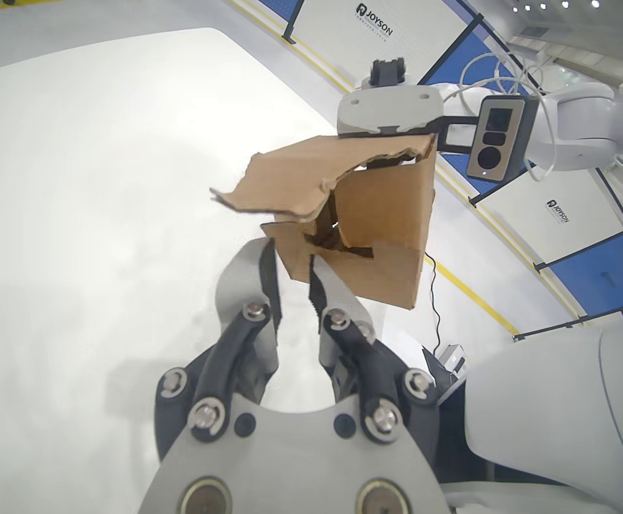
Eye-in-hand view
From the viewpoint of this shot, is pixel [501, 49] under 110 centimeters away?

no

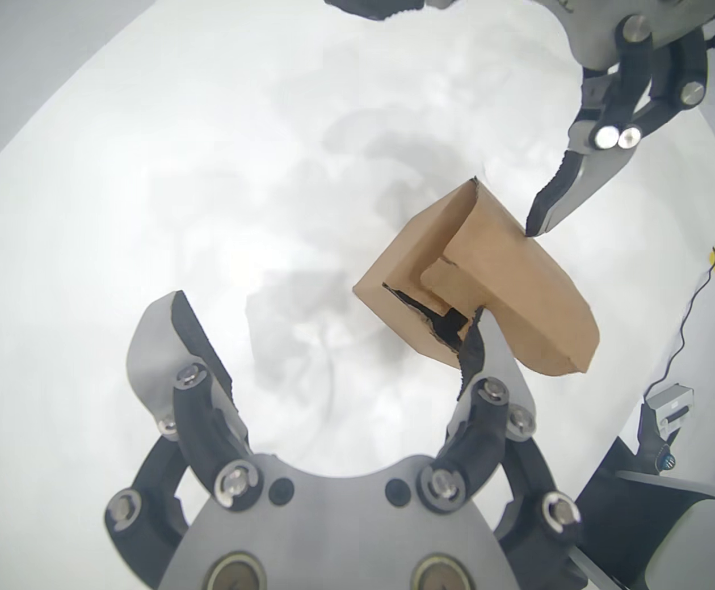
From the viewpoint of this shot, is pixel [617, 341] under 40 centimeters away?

yes

